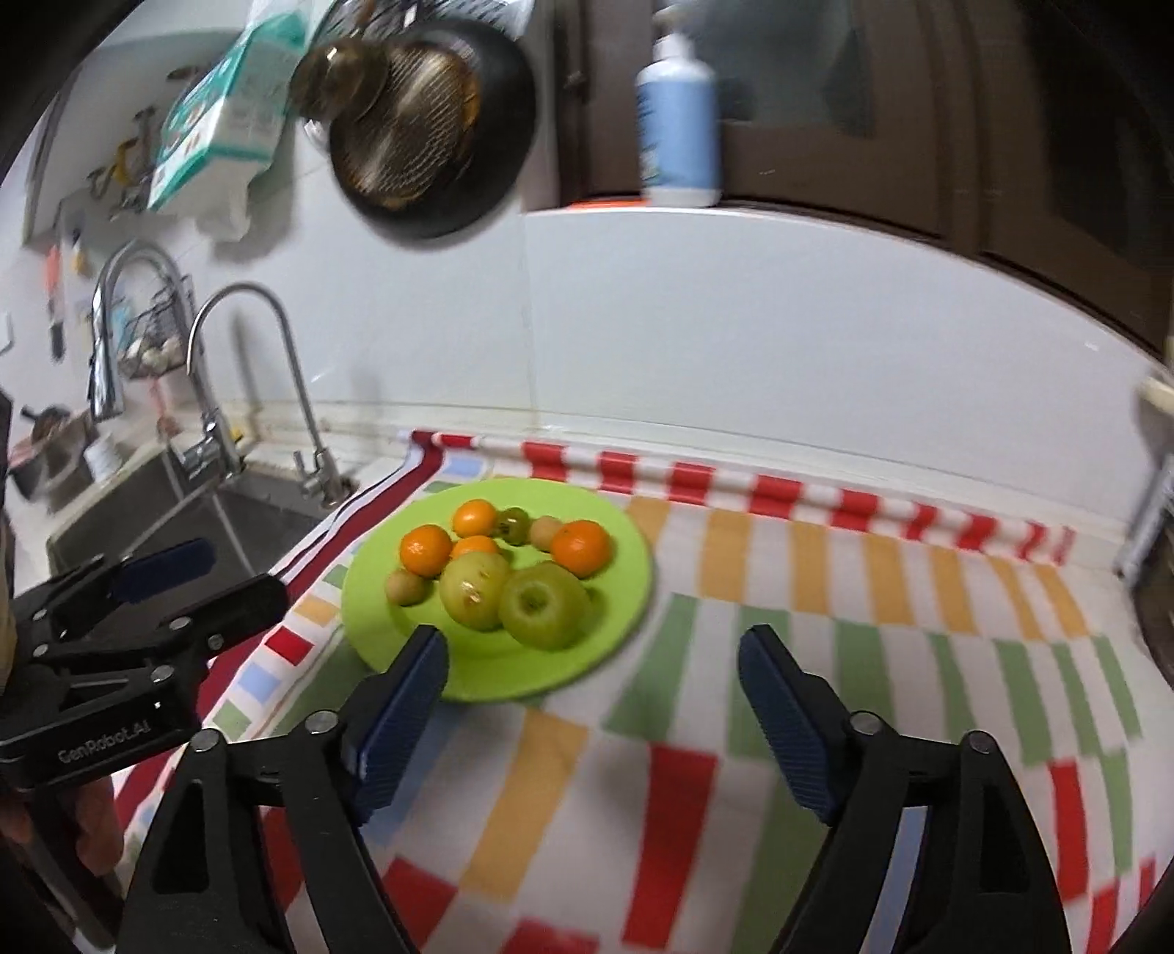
Prompt: For my lab report, what is the width of the green apple located at (544, 601)? (Unit: inches)
Response: 1.8 inches.

Prompt: What's the straight distance from the lime green plate located at (491, 667) over to the striped cloth located at (621, 809)? (Unit: inches)
Response: 4.4 inches.

Prompt: closer one? the lime green plate located at (491, 667) / the striped cloth located at (621, 809)
Response: The striped cloth.

